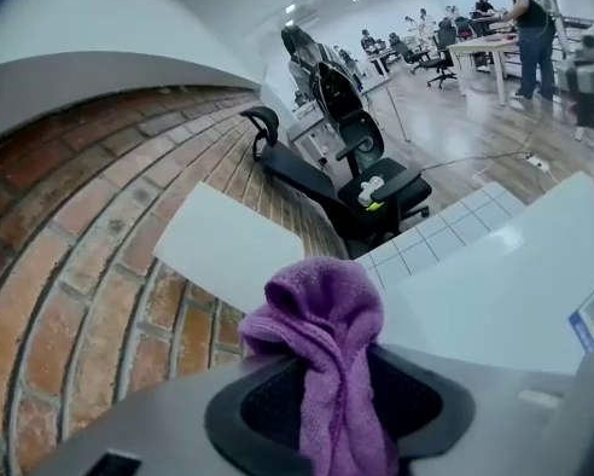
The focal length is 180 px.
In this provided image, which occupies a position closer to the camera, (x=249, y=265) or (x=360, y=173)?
(x=249, y=265)

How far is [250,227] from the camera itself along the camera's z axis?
25.2cm

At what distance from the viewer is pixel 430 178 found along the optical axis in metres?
1.28

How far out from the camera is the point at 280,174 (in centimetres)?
67.2

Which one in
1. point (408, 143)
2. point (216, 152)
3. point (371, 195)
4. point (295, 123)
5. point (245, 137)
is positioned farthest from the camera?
point (295, 123)

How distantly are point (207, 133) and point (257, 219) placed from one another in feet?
1.82

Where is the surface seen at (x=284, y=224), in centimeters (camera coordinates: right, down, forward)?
(-5.1, -5.5, 73.1)

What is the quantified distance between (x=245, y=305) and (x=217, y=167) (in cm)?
48.0

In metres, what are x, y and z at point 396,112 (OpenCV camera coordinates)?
(1.035, -1.429, 1.638)

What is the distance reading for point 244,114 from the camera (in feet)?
2.10

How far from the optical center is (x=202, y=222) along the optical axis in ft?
0.66

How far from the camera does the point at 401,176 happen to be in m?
0.72

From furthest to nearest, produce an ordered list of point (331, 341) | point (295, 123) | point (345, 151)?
point (295, 123) → point (345, 151) → point (331, 341)

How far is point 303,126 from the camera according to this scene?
195.2cm

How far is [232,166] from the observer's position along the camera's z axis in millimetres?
646

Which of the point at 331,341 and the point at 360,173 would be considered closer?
the point at 331,341

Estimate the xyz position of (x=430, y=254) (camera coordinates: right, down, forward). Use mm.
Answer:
(292, 32, 334)

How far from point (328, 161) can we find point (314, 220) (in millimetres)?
1874

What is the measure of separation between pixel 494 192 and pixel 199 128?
91.2 centimetres

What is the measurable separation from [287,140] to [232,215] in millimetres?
1941

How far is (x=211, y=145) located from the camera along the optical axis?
0.60m

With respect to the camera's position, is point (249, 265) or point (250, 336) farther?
point (249, 265)

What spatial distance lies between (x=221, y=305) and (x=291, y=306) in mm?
272
